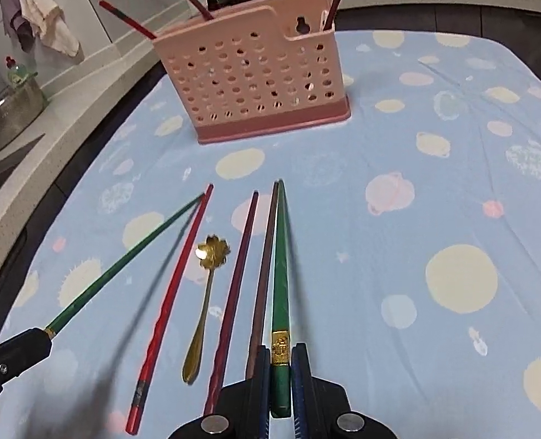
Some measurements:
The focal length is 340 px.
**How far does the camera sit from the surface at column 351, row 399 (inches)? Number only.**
6.7

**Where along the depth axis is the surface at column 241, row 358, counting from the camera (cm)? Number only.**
20.7

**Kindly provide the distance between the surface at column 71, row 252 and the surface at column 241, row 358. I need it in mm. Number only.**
256

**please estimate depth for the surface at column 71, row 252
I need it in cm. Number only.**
34.5

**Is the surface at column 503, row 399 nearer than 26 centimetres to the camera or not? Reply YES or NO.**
YES

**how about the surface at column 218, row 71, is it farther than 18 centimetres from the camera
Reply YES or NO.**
YES

